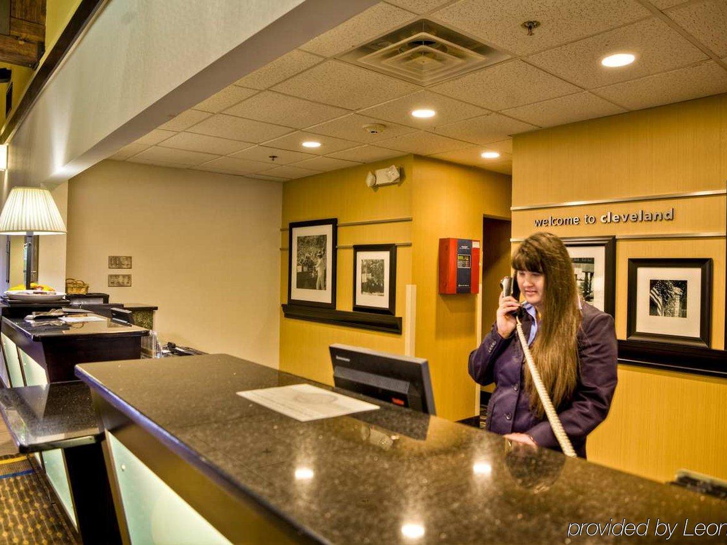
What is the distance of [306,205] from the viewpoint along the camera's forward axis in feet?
24.0

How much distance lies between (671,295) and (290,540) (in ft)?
12.0

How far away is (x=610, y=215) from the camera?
4.12 meters

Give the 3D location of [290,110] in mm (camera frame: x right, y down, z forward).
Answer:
(-569, -1264, 4247)

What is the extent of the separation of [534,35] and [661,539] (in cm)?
262

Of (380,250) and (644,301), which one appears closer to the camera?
(644,301)

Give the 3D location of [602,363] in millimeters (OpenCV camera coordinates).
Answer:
(862, 329, 1948)

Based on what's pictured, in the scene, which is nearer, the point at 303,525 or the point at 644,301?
the point at 303,525

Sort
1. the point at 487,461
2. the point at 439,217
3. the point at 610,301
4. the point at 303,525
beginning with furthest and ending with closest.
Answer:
the point at 439,217, the point at 610,301, the point at 487,461, the point at 303,525

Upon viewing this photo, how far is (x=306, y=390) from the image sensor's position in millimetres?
1766

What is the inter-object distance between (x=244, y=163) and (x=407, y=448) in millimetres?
5758

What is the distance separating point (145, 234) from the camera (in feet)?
22.2

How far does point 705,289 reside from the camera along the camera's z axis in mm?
3569

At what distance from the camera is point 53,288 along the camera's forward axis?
5.68 metres

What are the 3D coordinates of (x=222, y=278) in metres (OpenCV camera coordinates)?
(-1.90, 0.08, 7.39)

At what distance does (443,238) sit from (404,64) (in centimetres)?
283

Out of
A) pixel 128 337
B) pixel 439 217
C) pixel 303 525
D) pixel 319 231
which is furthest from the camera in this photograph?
pixel 319 231

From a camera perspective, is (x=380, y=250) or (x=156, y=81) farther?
(x=380, y=250)

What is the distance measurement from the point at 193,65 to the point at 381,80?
137 centimetres

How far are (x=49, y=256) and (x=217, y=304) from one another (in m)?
2.16

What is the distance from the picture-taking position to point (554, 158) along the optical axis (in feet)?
14.9

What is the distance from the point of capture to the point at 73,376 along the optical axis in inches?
130

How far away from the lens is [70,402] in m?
2.56
